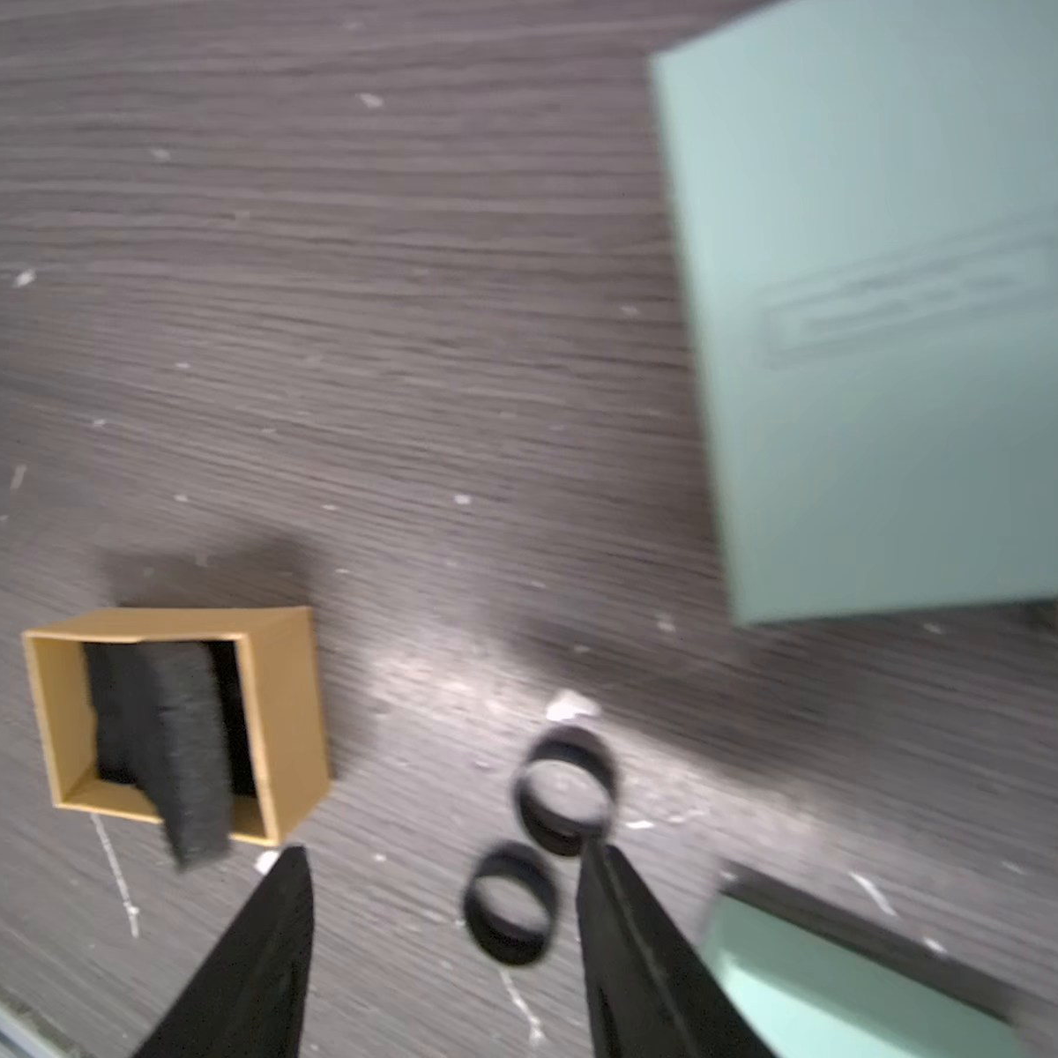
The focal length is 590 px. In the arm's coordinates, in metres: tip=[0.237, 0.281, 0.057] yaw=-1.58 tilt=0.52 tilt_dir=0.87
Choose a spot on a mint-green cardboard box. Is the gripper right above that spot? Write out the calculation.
Mint-green cardboard box: at (915, 152)
Where the gripper would land: (544, 744)
Error right in the picture ≈ 0.054 m
Error up in the picture ≈ 0.099 m
Picture right, in the arm's axes = (cos(yaw), sin(yaw)) = (cos(-1.58), sin(-1.58)) = (-0.009, -1.000)
Picture up, in the arm's axes = (-sin(yaw), cos(yaw)) = (1.000, -0.009)
Move = error right × picture right + error up × picture up = 0.054 × (-0.009, -1.000) + 0.099 × (1.000, -0.009) = (0.099, -0.055) m
Goal = tip + move = (0.237, 0.281) + (0.099, -0.055) = (0.336, 0.226) m
Length of the move = √(0.099² + (-0.055)²) = 0.113 m
Lined up (within 0.02 m)? 0.113 ≥ 0.02, so no
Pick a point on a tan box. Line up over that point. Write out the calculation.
Tan box: at (269, 633)
Where the gripper would land: (544, 744)
Error right in the picture ≈ -0.062 m
Error up in the picture ≈ 0.021 m
Picture right, in the arm's axes = (cos(yaw), sin(yaw)) = (cos(-1.58), sin(-1.58)) = (-0.009, -1.000)
Picture up, in the arm's axes = (-sin(yaw), cos(yaw)) = (1.000, -0.009)
Move = error right × picture right + error up × picture up = -0.062 × (-0.009, -1.000) + 0.021 × (1.000, -0.009) = (0.022, 0.062) m
Goal = tip + move = (0.237, 0.281) + (0.022, 0.062) = (0.259, 0.343) m
Length of the move = √(0.022² + 0.062²) = 0.066 m
Already lined up (within 0.02 m)? 0.066 ≥ 0.02, so no
